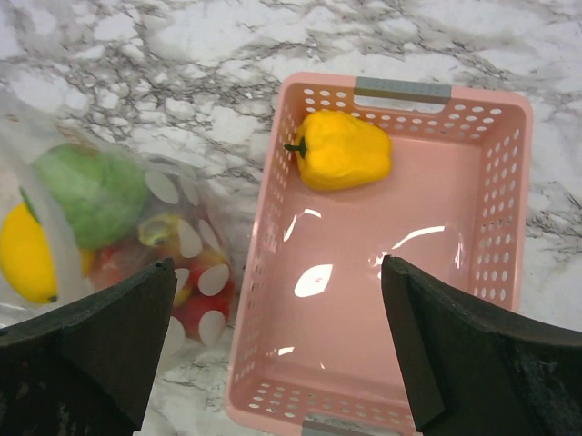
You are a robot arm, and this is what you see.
depth reading for the pink basket at 509,227 (centimeters) = 28.2
depth reading for the spot at pixel 564,65 (centimeters) = 37.1
the spot at pixel 362,120 depth from viewpoint (centimeters) = 35.5
